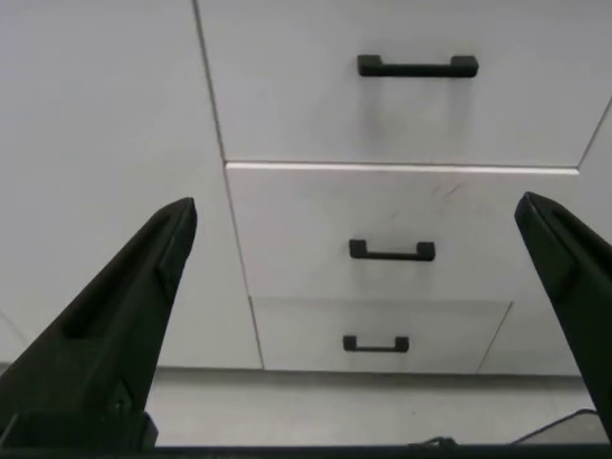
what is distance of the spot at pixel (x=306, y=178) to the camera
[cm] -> approximately 43.8cm
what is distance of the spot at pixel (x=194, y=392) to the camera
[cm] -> approximately 75.9cm
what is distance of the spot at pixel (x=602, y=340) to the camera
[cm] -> approximately 8.6cm
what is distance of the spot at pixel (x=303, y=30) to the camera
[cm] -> approximately 34.5cm
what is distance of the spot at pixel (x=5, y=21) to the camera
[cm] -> approximately 35.2cm
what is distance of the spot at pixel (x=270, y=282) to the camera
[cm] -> approximately 54.4cm
